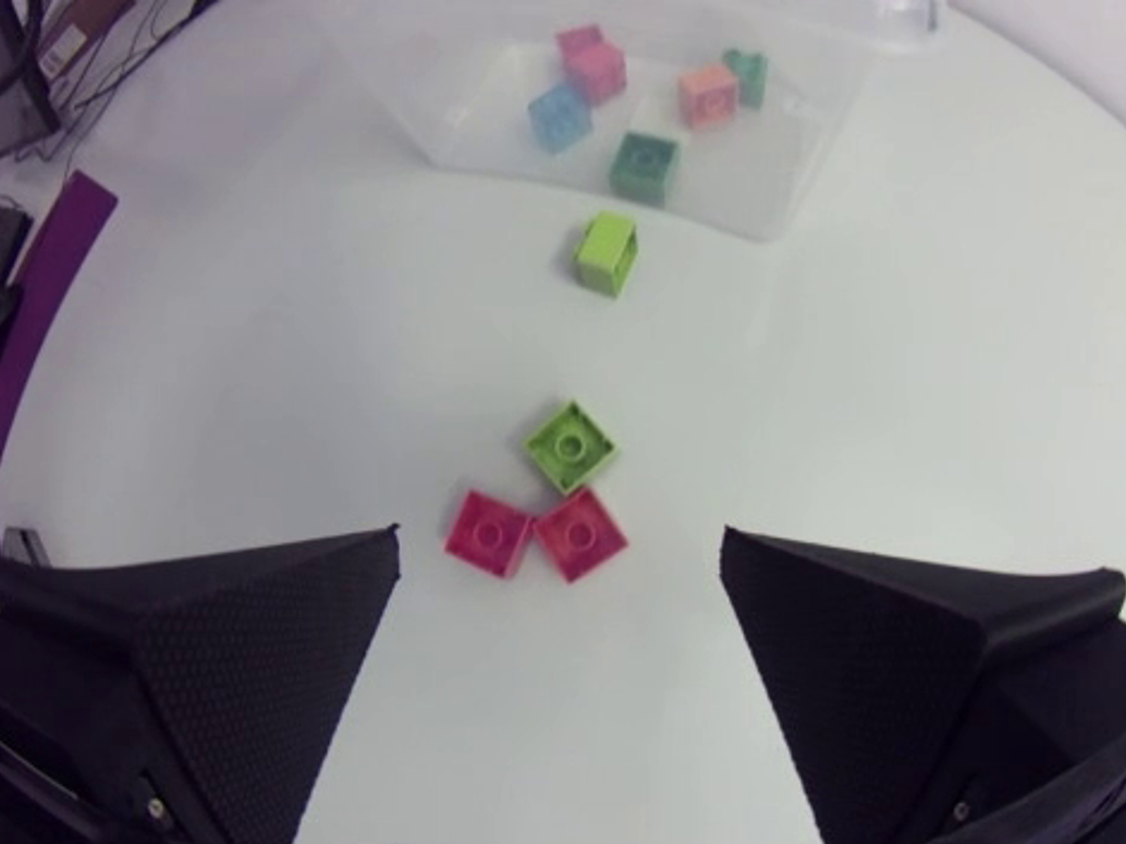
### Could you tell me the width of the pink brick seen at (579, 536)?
1.2 inches.

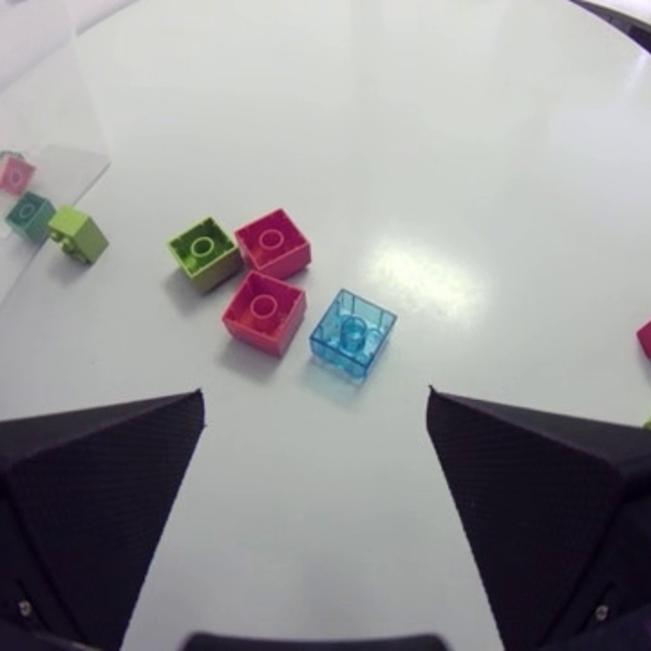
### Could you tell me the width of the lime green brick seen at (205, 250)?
1.3 inches.

